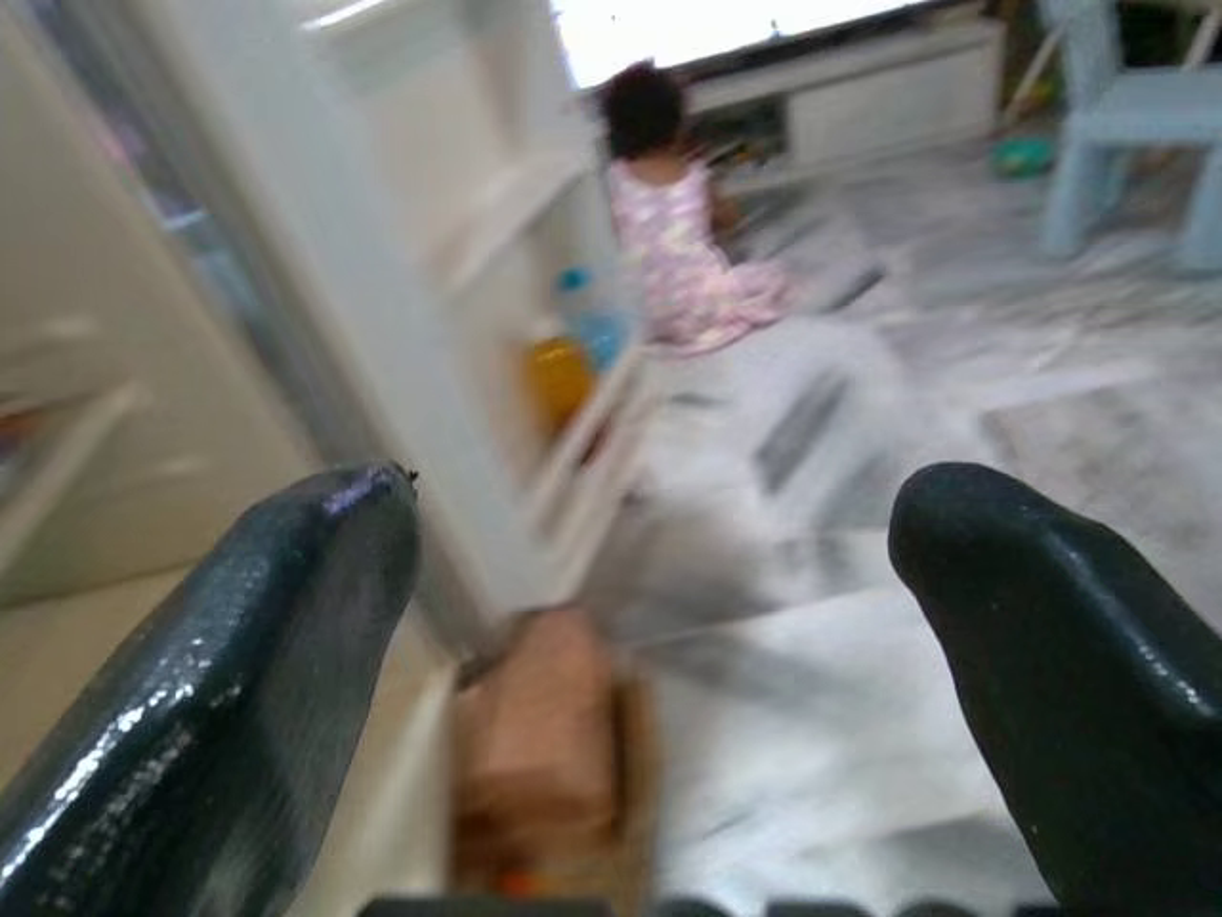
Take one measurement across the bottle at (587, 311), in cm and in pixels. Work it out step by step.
True size: about 11.8 cm
Endpoints: (563, 271), (617, 359)
Size in pixels = sqrt((617 - 563)^2 + (359 - 271)^2) = 103 px
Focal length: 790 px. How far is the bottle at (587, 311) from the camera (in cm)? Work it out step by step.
Distance from the camera = focal length * true size / size in pixels = 790 * 11.8 / 103 = 90.5 cm
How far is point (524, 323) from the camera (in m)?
0.840
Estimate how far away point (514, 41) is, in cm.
75.5
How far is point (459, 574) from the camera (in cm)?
75.2
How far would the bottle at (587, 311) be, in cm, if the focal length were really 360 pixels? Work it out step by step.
Distance from the camera = focal length * true size / size in pixels = 360 * 11.8 / 103 = 41.2 cm
